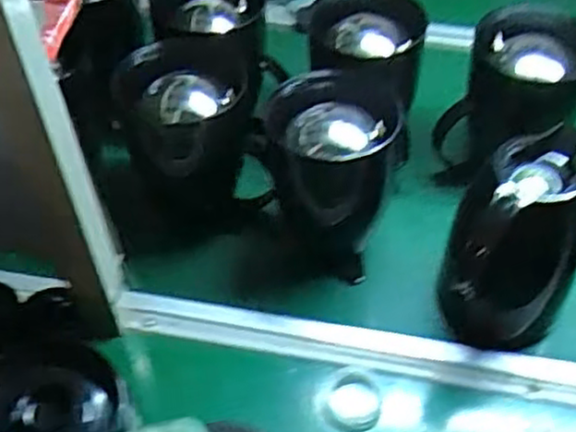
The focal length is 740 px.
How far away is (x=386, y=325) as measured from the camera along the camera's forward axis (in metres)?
0.732

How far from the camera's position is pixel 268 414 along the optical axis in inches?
26.53

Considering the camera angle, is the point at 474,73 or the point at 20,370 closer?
the point at 20,370

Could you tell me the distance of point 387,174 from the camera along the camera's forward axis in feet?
2.389

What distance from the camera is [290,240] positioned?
78.4 centimetres

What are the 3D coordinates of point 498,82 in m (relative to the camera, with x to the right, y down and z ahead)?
(0.215, -0.136, 0.746)

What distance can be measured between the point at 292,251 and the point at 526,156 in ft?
0.870

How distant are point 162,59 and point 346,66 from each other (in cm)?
20.0

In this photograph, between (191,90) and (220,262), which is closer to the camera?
(191,90)

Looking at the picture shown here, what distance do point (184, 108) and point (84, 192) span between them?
15.1 centimetres

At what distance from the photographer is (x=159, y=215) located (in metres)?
0.856

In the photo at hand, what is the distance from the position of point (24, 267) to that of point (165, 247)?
0.159 metres

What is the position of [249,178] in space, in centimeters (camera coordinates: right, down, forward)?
(-4.3, -4.2, 81.9)

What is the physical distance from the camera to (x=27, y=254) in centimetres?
76.4

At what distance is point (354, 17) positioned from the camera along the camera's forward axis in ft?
2.579

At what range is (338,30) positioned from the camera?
2.547 ft

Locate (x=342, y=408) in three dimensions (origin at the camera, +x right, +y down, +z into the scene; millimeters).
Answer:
(51, 177, 676)

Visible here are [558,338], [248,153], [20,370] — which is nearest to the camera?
[20,370]

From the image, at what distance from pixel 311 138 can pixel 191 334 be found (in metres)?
0.230

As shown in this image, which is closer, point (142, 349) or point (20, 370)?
point (20, 370)

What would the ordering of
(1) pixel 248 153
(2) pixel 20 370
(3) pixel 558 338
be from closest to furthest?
(2) pixel 20 370, (3) pixel 558 338, (1) pixel 248 153

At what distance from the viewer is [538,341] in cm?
71.9

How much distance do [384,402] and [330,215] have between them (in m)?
0.201
